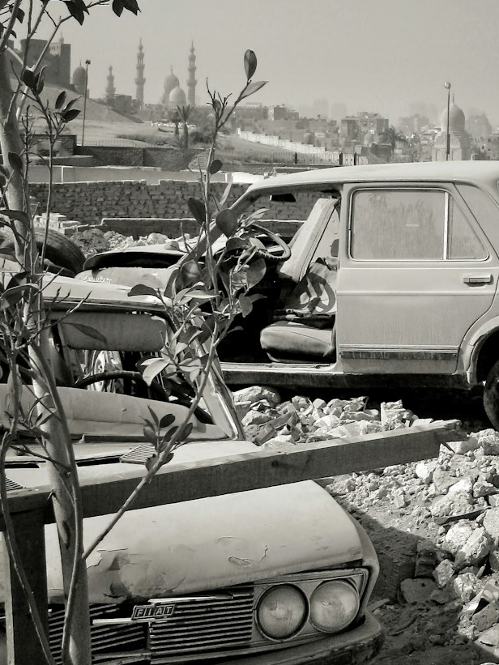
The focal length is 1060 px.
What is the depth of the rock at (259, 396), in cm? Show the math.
Edge pixels: (233, 398), (279, 394)
Real size ≈ 30.5 cm
Size in the image = √((279 − 233)² + (398 − 394)²) = 46 px
Depth = focal length × real size ÷ size in the image = 1060 × 30.5 ÷ 46 = 702.8 cm
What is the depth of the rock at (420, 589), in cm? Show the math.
Edge pixels: (399, 589), (436, 589)
Real size ≈ 16.4 cm
Size in the image = 436 − 399 = 37 px
Depth = focal length × real size ÷ size in the image = 1060 × 16.4 ÷ 37 = 469.8 cm
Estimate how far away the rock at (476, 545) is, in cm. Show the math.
Edge pixels: (485, 529), (456, 568)
Real size ≈ 21.7 cm
Size in the image = √((485 − 456)² + (568 − 529)²) = 49 px
Depth = focal length × real size ÷ size in the image = 1060 × 21.7 ÷ 49 = 469.4 cm
